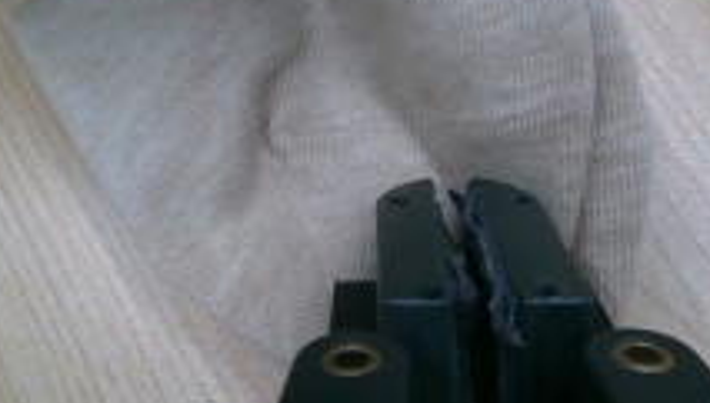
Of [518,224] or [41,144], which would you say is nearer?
[518,224]

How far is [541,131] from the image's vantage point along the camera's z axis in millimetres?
89

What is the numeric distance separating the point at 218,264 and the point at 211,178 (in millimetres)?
15

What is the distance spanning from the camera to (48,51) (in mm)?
136

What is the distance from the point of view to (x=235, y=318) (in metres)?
0.12

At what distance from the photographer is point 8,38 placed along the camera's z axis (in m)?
0.14

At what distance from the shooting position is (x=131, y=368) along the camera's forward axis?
12.2 cm

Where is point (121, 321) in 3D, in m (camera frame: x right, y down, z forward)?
(-0.039, 0.020, 0.124)

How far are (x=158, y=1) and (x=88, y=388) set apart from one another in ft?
0.23

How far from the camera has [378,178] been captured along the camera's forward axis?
0.10m

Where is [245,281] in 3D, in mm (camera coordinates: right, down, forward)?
(-18, 13, 118)

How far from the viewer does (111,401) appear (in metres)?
0.12

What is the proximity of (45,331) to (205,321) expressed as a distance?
0.090ft

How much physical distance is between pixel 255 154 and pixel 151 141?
0.075ft

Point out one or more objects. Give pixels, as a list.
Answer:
- small beige cloth [351, 91]

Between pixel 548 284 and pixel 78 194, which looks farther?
pixel 78 194

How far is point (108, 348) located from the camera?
123mm

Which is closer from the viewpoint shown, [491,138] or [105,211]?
[491,138]
